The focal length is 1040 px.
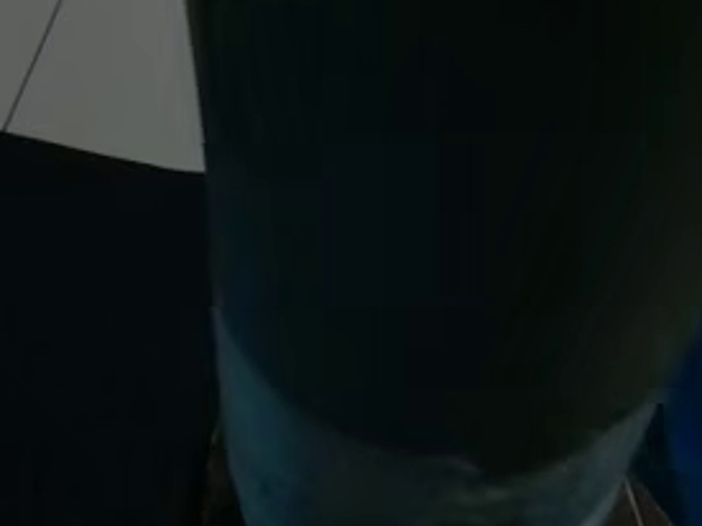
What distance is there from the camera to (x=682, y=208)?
0.06 meters

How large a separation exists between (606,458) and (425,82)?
2.4 cm

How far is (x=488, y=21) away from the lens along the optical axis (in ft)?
0.17

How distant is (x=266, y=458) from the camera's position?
0.06 m

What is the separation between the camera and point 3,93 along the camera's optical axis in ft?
3.25

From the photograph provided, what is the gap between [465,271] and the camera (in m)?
0.06

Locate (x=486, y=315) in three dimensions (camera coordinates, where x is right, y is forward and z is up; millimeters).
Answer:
(8, 64, -3)

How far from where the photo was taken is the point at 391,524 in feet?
0.19

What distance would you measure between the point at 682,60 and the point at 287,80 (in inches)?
0.83

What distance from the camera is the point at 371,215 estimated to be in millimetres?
62

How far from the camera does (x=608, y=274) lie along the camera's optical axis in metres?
0.06

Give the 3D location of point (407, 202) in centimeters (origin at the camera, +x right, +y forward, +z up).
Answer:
(0.3, 6.1, 0.4)

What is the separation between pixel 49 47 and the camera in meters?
1.03

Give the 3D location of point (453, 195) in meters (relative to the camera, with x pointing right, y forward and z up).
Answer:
(0.006, 0.060, 0.004)

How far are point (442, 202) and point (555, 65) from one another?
1.1 centimetres
